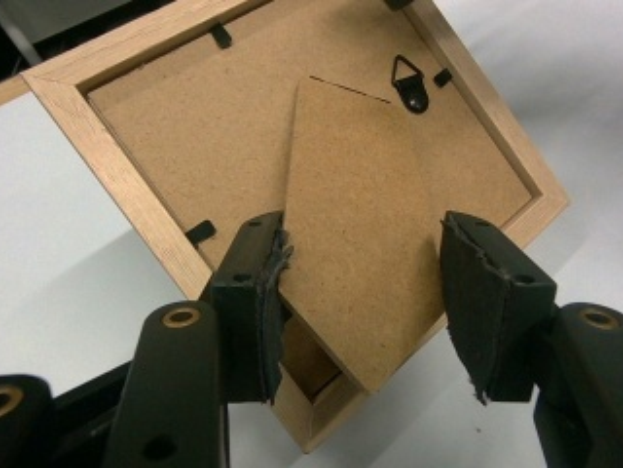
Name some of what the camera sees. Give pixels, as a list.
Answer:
- black hanger [409,82]

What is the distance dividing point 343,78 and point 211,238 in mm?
64

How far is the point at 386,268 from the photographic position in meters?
0.09

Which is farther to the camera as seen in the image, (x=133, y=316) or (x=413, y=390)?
(x=133, y=316)

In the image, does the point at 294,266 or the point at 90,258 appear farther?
the point at 90,258

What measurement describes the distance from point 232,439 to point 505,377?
0.10 metres

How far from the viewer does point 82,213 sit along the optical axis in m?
0.22

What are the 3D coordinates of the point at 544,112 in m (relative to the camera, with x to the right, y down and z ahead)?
(0.116, -0.061, 0.205)

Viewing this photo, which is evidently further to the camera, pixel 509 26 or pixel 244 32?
pixel 509 26

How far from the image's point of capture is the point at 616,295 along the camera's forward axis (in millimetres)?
141

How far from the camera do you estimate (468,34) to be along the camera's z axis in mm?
263

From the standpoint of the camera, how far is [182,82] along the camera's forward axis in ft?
0.37

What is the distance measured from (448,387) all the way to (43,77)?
14.0 centimetres

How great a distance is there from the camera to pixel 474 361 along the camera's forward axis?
0.08 metres

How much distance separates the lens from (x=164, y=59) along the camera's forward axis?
0.11 m

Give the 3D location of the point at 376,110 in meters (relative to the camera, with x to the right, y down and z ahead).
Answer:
(0.019, -0.037, 0.125)

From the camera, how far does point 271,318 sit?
7.4 cm

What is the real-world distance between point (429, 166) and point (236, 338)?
0.301ft
